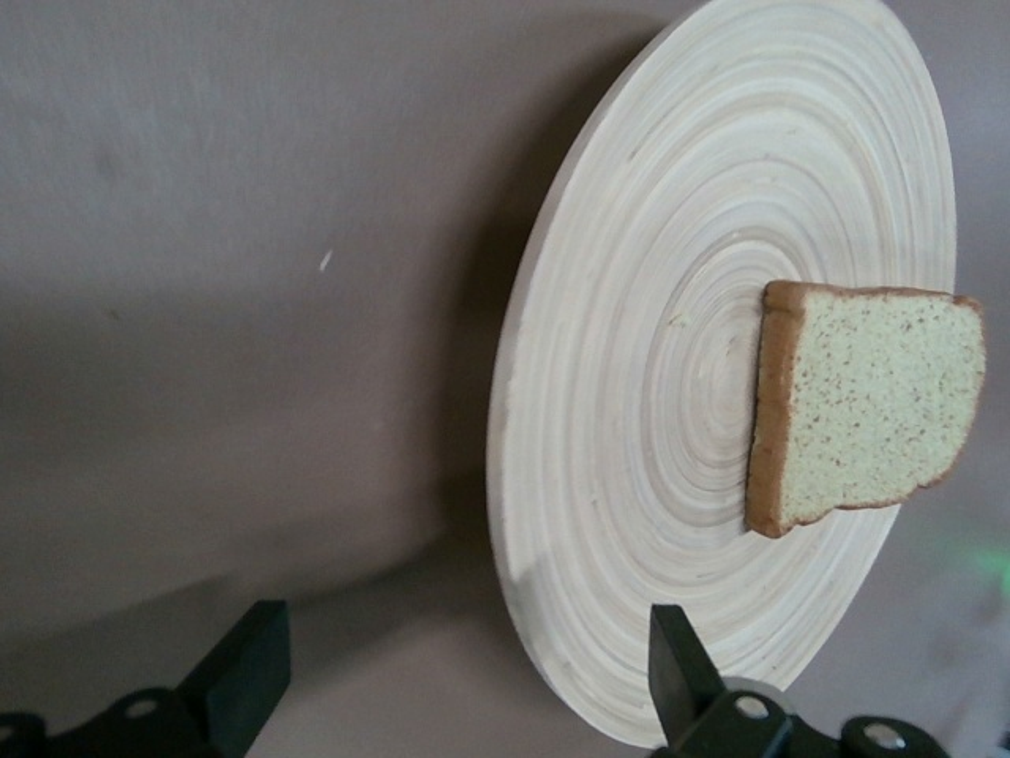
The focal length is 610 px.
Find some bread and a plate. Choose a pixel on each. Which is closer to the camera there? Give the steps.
Bread: at (867, 405), depth ~ 27.8 cm
Plate: at (663, 411), depth ~ 22.9 cm
Comparison: 22.9 < 27.8
Closer to the camera: plate
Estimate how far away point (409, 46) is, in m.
0.167
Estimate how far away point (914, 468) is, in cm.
30.7
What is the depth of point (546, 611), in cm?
19.0
